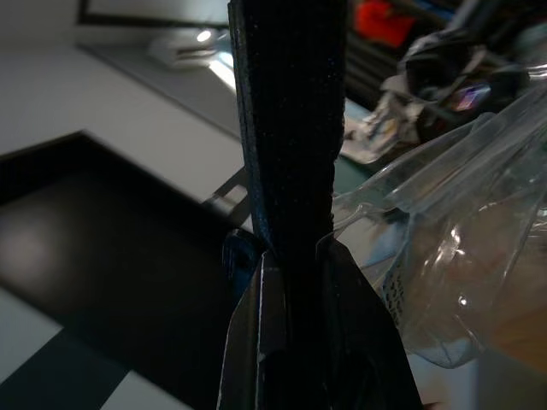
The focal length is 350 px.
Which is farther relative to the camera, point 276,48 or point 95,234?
point 95,234

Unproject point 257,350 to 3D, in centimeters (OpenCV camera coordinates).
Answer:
(-0.3, 2.9, 6.7)

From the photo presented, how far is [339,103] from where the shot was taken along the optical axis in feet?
0.266

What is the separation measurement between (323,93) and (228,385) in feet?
0.209

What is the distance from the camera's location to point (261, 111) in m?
0.080

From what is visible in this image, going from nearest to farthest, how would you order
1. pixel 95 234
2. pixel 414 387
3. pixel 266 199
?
pixel 414 387 → pixel 266 199 → pixel 95 234

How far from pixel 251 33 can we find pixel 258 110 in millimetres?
16

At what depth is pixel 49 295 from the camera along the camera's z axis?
798 millimetres

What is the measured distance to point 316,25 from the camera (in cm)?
7.5

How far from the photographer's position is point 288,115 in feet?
0.263

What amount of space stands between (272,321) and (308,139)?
1.63 inches

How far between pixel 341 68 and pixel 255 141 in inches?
1.01

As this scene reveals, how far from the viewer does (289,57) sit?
0.254 ft

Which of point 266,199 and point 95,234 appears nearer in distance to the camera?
point 266,199

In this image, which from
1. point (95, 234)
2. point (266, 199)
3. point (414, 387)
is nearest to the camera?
point (414, 387)

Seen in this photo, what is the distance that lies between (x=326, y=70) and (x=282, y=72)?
0.39 inches

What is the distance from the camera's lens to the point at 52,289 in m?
0.805

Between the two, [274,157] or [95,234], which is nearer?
[274,157]

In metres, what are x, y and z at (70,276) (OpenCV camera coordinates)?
(-0.490, 0.182, 0.833)

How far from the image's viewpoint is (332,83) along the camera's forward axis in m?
0.079

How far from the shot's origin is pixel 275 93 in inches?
3.11

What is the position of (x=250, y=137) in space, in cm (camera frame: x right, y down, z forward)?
(-0.5, -1.5, 8.3)

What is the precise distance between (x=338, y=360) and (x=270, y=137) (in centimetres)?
5.0
